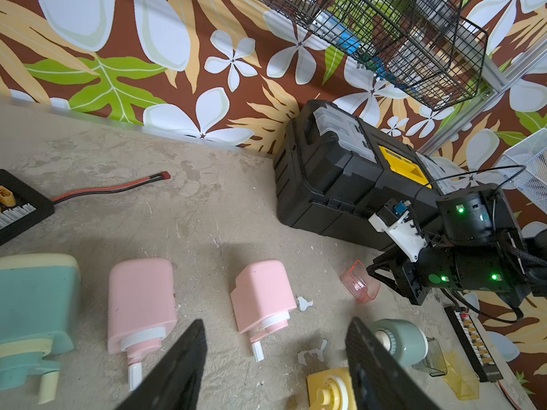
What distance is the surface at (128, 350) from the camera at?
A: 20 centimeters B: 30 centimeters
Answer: A
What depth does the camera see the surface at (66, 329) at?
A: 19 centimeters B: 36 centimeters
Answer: A
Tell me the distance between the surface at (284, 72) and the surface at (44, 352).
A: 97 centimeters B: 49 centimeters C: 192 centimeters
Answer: B
